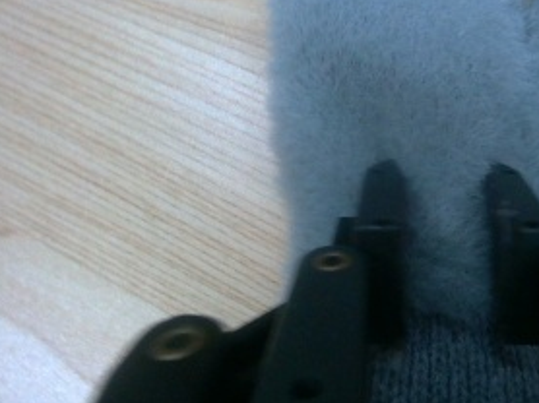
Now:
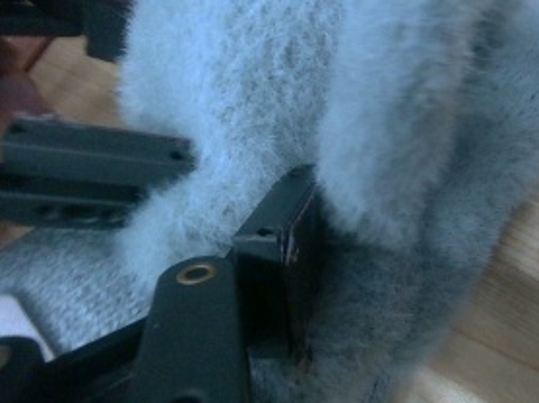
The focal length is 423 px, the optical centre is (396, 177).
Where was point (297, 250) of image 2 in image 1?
on the gripper
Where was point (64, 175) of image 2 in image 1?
moved
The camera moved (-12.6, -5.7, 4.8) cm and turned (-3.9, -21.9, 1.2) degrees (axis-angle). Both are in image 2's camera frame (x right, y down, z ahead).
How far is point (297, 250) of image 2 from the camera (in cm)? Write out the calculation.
Match in image 1: it moves with the camera, so can't triangulate
Estimated depth ≈ 7.3 cm
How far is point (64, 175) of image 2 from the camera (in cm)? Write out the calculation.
Match in image 1: it moved, so can't triangulate
Estimated depth ≈ 8.3 cm
